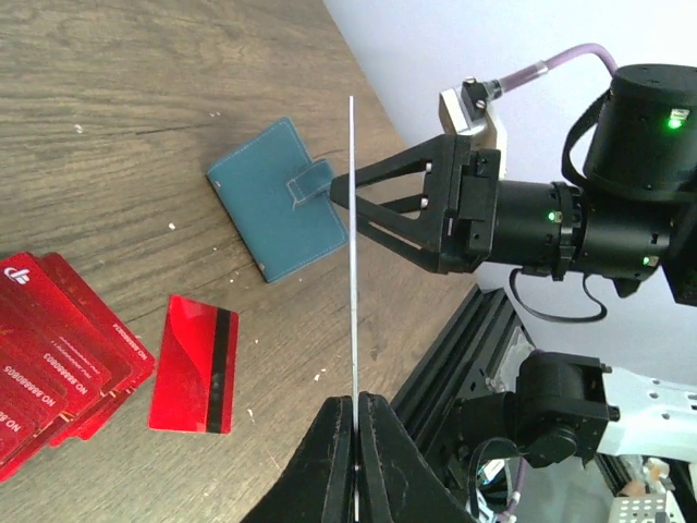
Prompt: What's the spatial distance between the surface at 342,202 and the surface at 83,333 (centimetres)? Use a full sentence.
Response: The surface at 342,202 and the surface at 83,333 sit about 16 centimetres from each other.

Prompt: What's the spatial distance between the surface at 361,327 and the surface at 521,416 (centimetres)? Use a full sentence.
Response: The surface at 361,327 and the surface at 521,416 sit about 16 centimetres from each other.

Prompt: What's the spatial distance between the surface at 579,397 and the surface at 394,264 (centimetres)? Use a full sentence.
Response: The surface at 579,397 and the surface at 394,264 sit about 23 centimetres from each other.

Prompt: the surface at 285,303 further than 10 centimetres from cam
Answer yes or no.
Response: Yes

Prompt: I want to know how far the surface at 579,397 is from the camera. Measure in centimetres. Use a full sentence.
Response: The surface at 579,397 is at a depth of 36 centimetres.

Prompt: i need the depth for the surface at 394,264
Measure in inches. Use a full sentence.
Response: From where the picture was taken, the surface at 394,264 is about 20 inches away.

